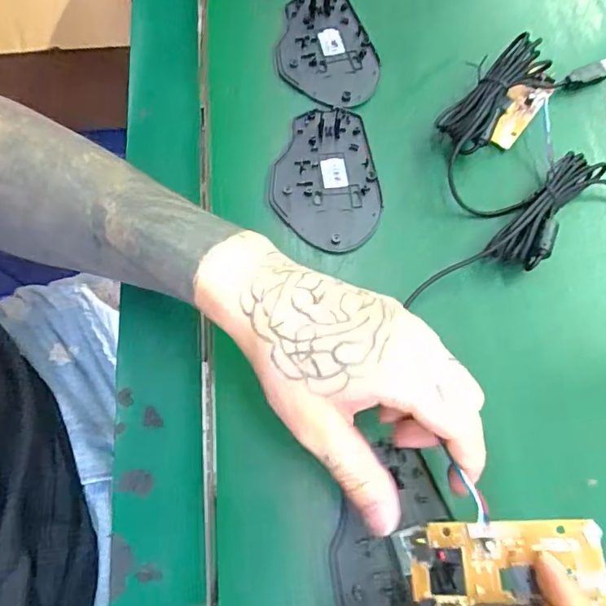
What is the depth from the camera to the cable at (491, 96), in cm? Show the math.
Edges: (548, 60), (453, 157)
Real span across the line of sight ≈ 9.8 cm
Span in pixels = √((548 − 453)² + (157 − 60)²) = 136 px
Focal length ≈ 510 px
Depth = focal length × real span ÷ span in pixels = 510 × 9.8 ÷ 136 = 36.8 cm
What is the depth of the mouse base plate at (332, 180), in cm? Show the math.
Edges: (330, 109), (330, 253)
Real span across the line of sight ≈ 10.0 cm
Span in pixels = 253 − 109 = 144 px
Depth = focal length × real span ÷ span in pixels = 510 × 10.0 ÷ 144 = 35.4 cm
